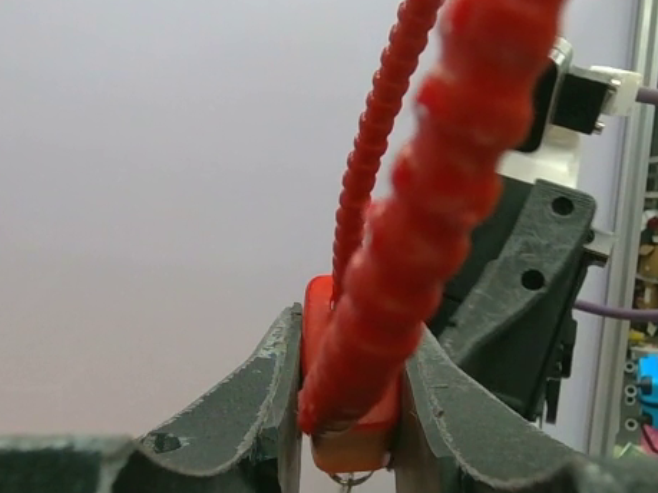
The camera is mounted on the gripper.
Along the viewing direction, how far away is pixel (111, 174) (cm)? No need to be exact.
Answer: 75 centimeters.
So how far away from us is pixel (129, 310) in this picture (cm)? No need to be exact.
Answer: 77 centimeters.
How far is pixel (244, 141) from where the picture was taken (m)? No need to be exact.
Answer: 0.76 meters.
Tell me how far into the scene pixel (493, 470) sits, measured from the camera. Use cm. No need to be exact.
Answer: 6 centimeters.
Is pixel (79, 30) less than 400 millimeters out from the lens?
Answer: No.
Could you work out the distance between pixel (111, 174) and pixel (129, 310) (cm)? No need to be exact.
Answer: 17 centimeters.
